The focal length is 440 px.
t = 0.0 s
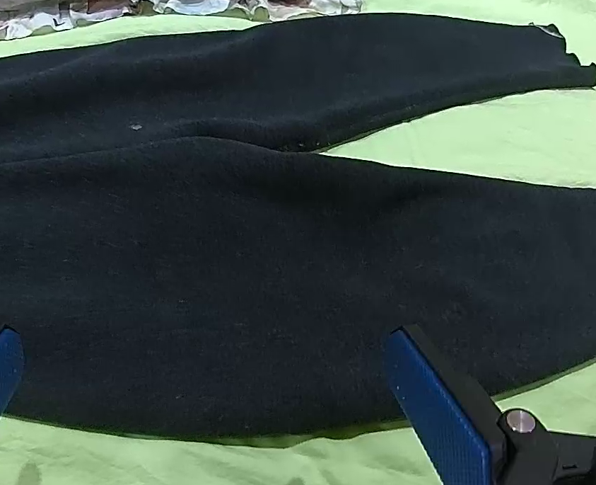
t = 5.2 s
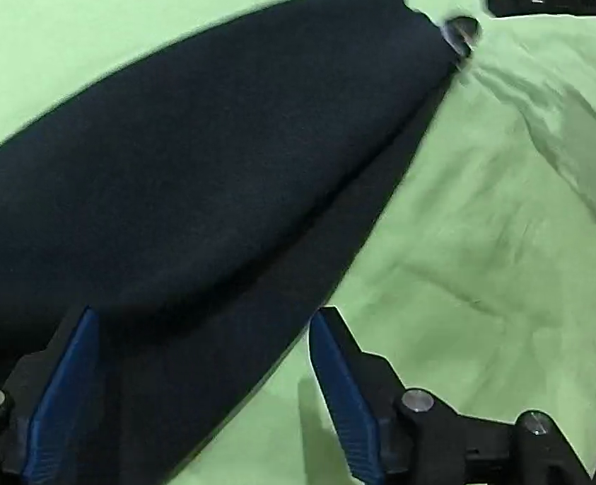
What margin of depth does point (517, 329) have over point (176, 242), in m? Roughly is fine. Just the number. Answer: 0.05
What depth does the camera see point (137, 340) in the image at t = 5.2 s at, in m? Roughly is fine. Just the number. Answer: 0.15
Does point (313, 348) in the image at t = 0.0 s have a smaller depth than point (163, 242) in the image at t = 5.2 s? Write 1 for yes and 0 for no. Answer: 0
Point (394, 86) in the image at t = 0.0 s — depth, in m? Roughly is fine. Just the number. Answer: 0.32
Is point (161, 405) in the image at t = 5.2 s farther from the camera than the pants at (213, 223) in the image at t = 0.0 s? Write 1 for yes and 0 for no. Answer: 0
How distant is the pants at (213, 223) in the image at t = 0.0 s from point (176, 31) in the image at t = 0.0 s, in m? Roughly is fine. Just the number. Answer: 0.21
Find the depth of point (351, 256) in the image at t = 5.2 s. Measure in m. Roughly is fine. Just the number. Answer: 0.19
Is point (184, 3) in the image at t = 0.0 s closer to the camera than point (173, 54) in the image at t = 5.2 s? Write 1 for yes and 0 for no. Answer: 0
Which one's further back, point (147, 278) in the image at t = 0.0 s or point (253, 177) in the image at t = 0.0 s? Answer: point (253, 177) in the image at t = 0.0 s
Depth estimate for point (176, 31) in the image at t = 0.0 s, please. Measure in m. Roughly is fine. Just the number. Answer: 0.34
